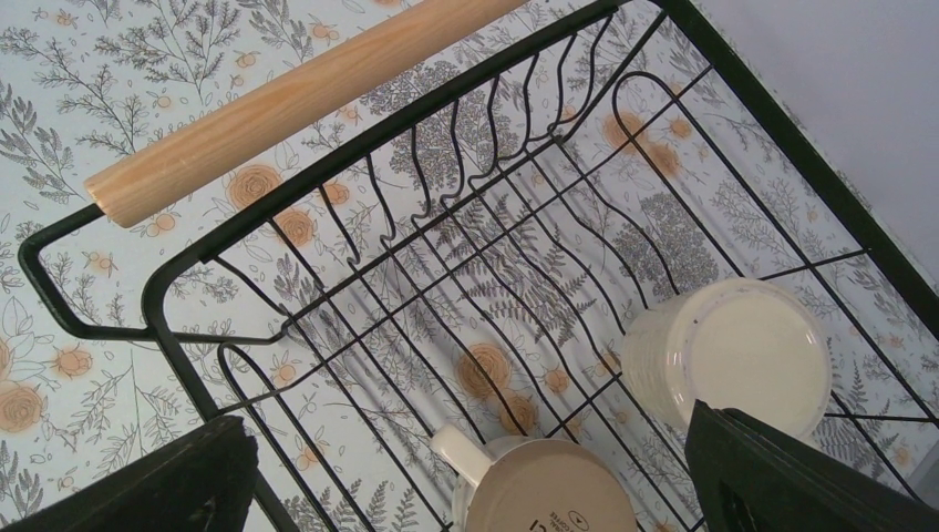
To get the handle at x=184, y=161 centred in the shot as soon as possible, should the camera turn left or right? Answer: left
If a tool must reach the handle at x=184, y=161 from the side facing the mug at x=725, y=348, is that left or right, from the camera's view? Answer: right
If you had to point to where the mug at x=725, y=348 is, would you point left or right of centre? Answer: right
